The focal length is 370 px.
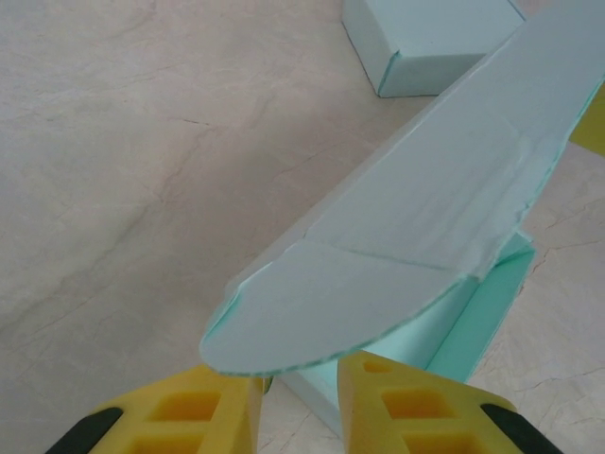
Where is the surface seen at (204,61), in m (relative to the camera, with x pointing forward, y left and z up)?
(0.297, 0.074, 0.134)

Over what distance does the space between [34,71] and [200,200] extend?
0.160 metres

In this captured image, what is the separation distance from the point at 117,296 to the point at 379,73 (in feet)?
0.824

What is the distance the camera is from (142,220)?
0.224 metres

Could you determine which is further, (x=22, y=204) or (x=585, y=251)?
(x=585, y=251)

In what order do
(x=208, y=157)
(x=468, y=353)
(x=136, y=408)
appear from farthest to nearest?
(x=208, y=157) > (x=468, y=353) > (x=136, y=408)

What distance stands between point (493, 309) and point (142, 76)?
0.943 feet

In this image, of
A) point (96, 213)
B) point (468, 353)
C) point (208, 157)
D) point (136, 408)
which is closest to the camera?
point (136, 408)

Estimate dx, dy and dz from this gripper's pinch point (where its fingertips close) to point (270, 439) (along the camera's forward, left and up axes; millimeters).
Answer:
(89, 14, -69)

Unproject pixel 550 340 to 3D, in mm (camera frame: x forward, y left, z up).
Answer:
(232, -160, -71)

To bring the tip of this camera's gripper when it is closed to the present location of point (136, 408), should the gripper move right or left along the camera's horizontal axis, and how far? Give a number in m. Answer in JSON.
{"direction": "left", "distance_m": 0.029}

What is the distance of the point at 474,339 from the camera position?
0.666 feet

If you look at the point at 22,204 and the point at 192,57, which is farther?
the point at 192,57

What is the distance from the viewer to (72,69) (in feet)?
0.885

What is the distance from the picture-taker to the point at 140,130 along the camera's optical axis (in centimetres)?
25.5

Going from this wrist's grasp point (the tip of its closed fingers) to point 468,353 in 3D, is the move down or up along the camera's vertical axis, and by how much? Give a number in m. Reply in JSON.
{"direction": "down", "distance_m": 0.032}

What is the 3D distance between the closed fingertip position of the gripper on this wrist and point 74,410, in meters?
0.143

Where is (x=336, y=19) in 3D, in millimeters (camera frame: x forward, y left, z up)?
(353, -37, 200)

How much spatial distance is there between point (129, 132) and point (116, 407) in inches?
8.94

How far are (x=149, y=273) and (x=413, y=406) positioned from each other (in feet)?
0.571

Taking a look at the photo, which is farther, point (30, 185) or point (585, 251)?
point (585, 251)

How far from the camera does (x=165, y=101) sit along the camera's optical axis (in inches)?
10.64

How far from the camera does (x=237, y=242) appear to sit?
0.748 ft

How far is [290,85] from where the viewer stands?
300 millimetres

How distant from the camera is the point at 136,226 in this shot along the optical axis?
222 millimetres

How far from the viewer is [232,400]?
6.6cm

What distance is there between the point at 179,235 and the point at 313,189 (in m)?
0.093
